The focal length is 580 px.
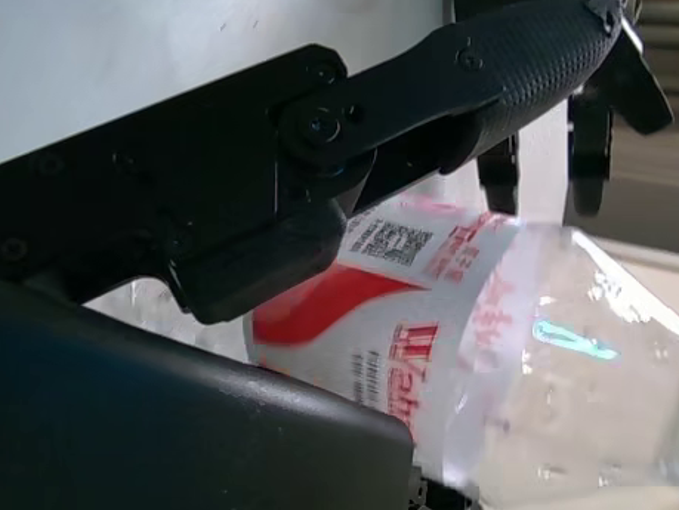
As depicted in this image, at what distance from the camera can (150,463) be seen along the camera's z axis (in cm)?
5.8

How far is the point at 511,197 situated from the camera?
41.1 centimetres

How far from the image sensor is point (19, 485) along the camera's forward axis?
51 millimetres

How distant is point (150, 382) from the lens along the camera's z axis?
59mm

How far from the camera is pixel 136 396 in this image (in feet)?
0.190

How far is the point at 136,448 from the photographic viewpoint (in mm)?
57

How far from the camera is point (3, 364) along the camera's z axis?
51 millimetres

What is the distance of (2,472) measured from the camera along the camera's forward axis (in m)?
0.050

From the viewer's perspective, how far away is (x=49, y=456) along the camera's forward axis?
2.06 inches
